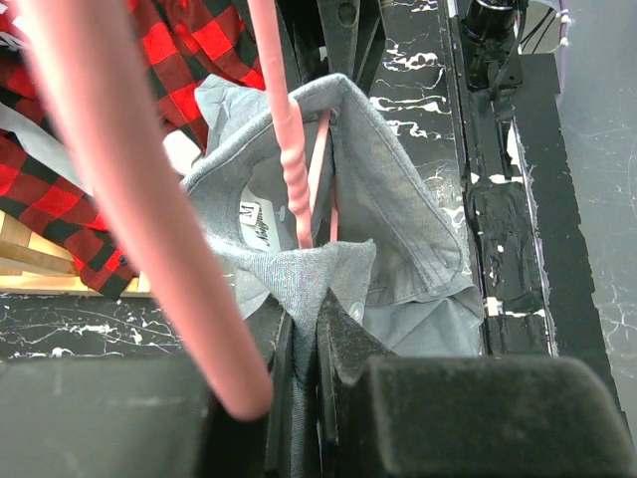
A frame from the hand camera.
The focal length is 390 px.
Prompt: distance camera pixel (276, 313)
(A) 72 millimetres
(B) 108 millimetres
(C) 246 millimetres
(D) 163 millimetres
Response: (B)

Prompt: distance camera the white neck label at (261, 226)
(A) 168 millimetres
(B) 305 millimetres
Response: (A)

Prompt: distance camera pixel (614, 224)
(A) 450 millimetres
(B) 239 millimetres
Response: (A)

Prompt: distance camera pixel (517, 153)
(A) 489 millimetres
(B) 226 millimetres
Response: (A)

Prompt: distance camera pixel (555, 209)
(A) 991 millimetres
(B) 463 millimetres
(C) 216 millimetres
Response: (B)

